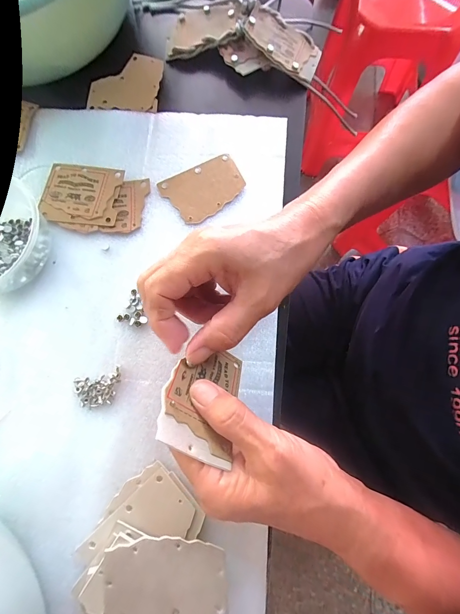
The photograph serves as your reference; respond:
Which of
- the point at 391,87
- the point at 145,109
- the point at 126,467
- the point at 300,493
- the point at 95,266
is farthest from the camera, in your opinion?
the point at 391,87

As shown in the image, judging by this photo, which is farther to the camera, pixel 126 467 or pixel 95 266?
pixel 95 266

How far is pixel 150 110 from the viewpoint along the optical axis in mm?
320

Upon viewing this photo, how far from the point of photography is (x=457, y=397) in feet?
0.728

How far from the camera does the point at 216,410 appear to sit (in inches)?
6.85

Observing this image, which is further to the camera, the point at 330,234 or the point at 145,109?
the point at 145,109

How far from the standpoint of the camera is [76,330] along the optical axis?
0.880 ft

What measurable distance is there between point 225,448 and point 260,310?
89 mm

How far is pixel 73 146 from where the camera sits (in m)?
0.306

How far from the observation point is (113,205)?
0.943 ft

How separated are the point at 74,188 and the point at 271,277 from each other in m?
0.235

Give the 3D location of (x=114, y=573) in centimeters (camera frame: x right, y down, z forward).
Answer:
(-8.1, 18.6, 20.4)

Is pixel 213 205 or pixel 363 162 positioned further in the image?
pixel 213 205

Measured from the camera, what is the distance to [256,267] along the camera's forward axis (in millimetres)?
179

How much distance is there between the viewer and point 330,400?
0.378 metres

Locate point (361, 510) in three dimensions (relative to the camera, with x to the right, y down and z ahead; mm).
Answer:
(78, 121, 173)

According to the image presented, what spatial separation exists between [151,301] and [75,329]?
0.133 metres

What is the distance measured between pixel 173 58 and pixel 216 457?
41.2 centimetres

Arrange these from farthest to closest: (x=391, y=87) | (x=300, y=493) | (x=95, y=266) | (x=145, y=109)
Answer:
(x=391, y=87), (x=145, y=109), (x=95, y=266), (x=300, y=493)

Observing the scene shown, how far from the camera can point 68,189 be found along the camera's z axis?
0.958 feet

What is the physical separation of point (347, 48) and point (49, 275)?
106.6cm

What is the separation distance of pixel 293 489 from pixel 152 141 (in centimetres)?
32.8

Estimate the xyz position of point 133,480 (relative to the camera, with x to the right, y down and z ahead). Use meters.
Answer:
(-0.078, 0.139, 0.234)
